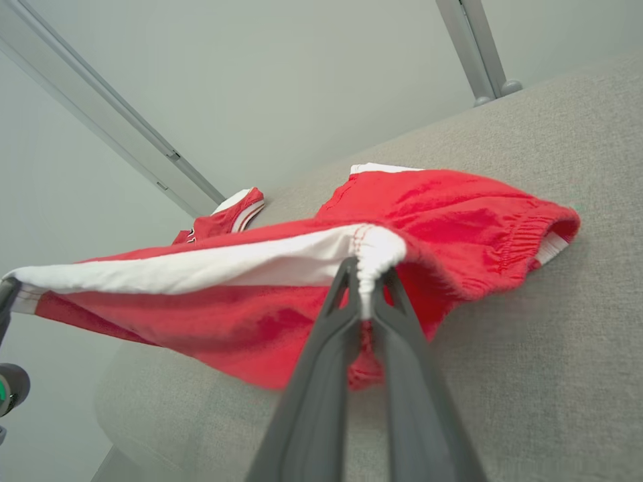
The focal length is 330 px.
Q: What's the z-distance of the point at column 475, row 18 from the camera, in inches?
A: approx. 22.0 in
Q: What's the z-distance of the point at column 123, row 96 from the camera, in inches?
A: approx. 41.1 in
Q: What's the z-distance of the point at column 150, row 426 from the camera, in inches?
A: approx. 15.2 in
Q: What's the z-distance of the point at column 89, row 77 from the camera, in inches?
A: approx. 39.1 in
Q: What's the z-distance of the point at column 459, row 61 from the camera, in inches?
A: approx. 24.2 in
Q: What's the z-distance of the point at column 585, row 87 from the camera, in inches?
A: approx. 11.1 in
